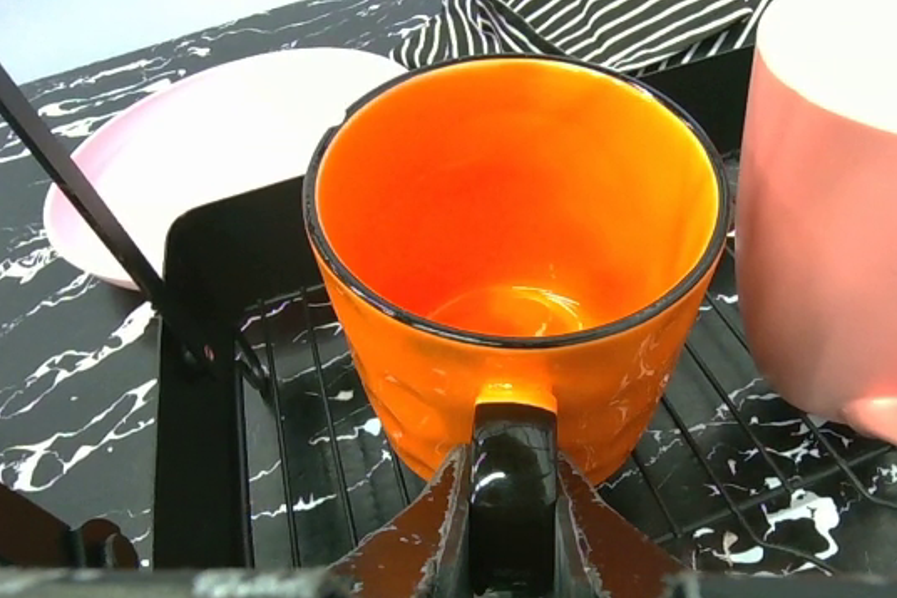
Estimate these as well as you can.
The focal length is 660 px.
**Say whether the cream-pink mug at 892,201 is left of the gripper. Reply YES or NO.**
NO

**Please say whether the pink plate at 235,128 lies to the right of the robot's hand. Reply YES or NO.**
NO

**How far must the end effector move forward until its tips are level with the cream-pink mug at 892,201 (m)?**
about 0.024 metres

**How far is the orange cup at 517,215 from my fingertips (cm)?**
about 7.3 centimetres

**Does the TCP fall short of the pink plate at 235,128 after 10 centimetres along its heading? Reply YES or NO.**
YES

